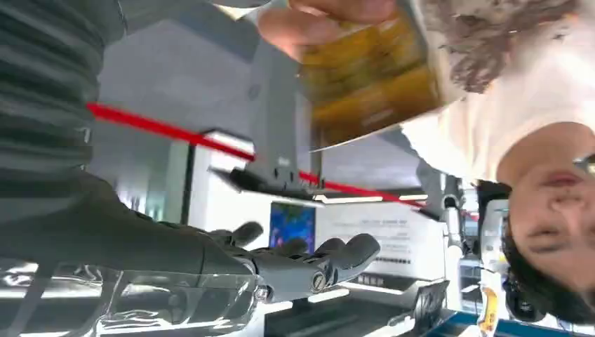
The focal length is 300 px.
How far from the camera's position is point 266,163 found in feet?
4.368

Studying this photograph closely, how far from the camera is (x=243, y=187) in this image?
4.052 feet
